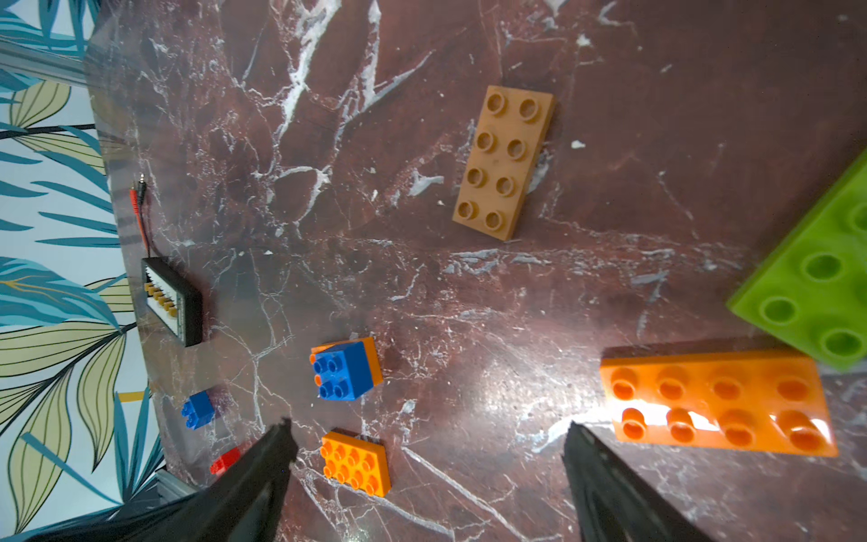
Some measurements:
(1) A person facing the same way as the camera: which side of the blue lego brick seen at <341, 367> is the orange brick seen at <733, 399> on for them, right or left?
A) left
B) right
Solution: B
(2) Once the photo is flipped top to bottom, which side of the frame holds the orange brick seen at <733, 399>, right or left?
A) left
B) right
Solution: B
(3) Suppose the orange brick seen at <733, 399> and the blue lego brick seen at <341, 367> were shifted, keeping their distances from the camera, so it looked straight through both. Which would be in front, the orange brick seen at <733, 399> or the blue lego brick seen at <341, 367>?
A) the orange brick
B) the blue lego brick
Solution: A
